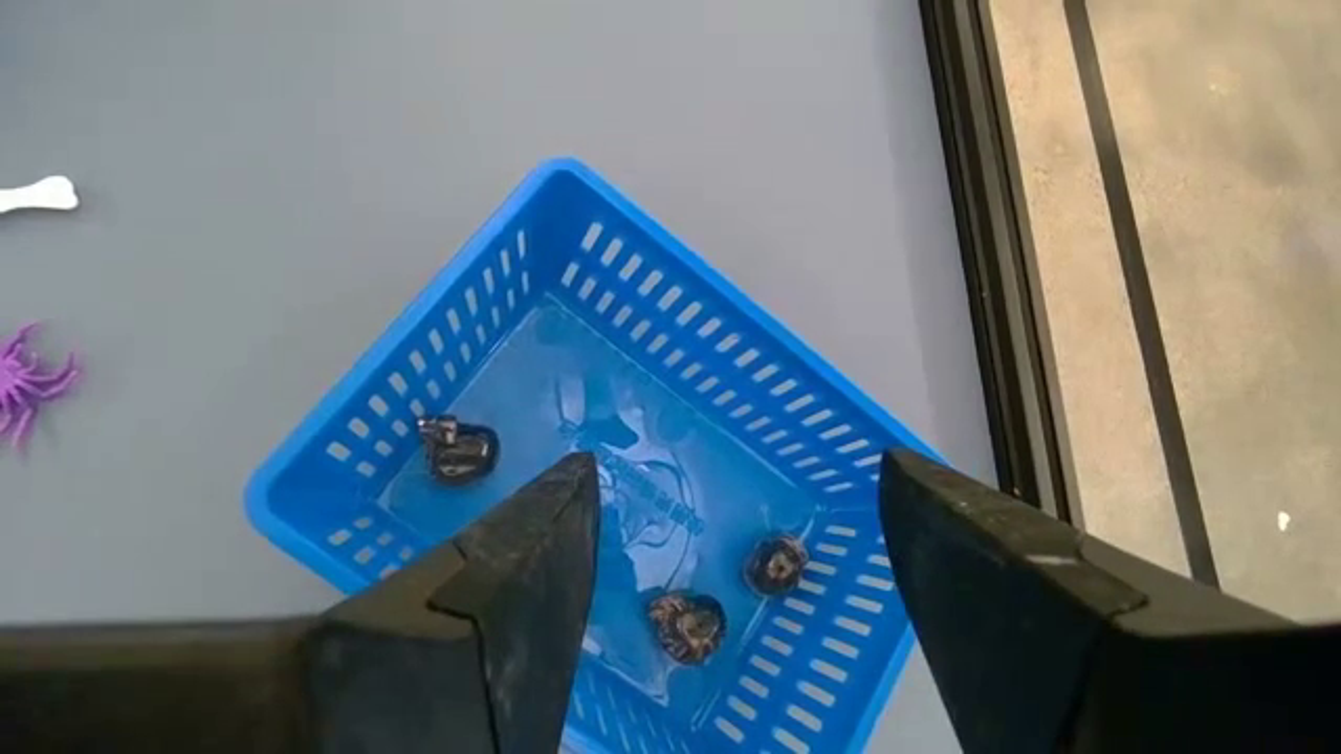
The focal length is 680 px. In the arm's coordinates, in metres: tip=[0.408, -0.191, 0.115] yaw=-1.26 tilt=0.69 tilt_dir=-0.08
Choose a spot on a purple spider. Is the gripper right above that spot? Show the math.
Purple spider: pixel (34, 386)
Spot straight below the gripper: (592, 530)
Error right in the picture: about -0.150 m
Error up in the picture: about 0.033 m
Picture right, in the arm's axes = (cos(yaw), sin(yaw)) = (cos(-1.26), sin(-1.26)) = (0.306, -0.952)
Picture up, in the arm's axes = (-sin(yaw), cos(yaw)) = (0.952, 0.306)
Move = error right * picture right + error up * picture up = -0.150 * (0.306, -0.952) + 0.033 * (0.952, 0.306) = (-0.014, 0.153) m
New position = tip + move = (0.408, -0.191) + (-0.014, 0.153) = (0.394, -0.038) m
Distance to move = sqrt((-0.014)^2 + 0.153^2) = 0.154 m
Lined up (within 0.02 m)? 0.154 >= 0.02, so no
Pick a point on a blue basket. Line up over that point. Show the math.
Blue basket: pixel (579, 338)
Spot straight below the gripper: (592, 530)
Error right in the picture: about -0.008 m
Error up in the picture: about 0.061 m
Picture right, in the arm's axes = (cos(yaw), sin(yaw)) = (cos(-1.26), sin(-1.26)) = (0.306, -0.952)
Picture up, in the arm's axes = (-sin(yaw), cos(yaw)) = (0.952, 0.306)
Move = error right * picture right + error up * picture up = -0.008 * (0.306, -0.952) + 0.061 * (0.952, 0.306) = (0.056, 0.026) m
New position = tip + move = (0.408, -0.191) + (0.056, 0.026) = (0.464, -0.165) m
Distance to move = sqrt(0.056^2 + 0.026^2) = 0.062 m
Already lined up (within 0.02 m)? 0.062 >= 0.02, so no
